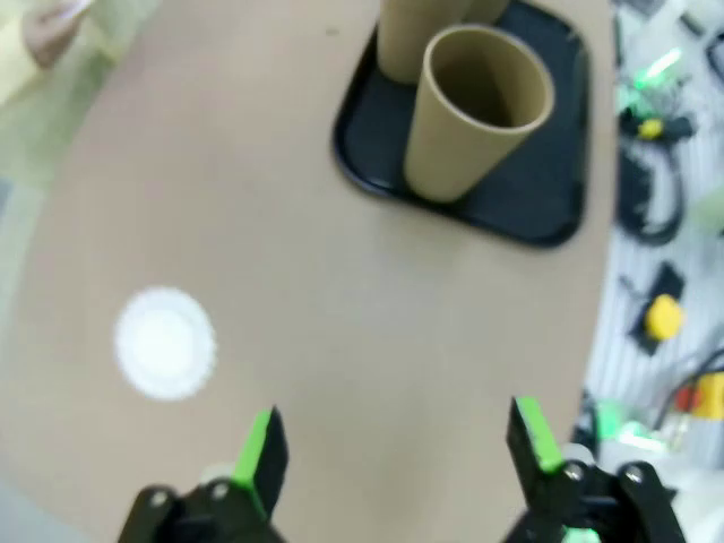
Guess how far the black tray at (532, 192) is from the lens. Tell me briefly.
The camera is 387 millimetres from the black tray at (532, 192).

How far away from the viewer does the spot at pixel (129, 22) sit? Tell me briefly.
465 millimetres from the camera.

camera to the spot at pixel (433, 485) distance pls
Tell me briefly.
I'd say 337 millimetres.

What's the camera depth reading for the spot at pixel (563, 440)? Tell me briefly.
I'd estimate 347 millimetres.

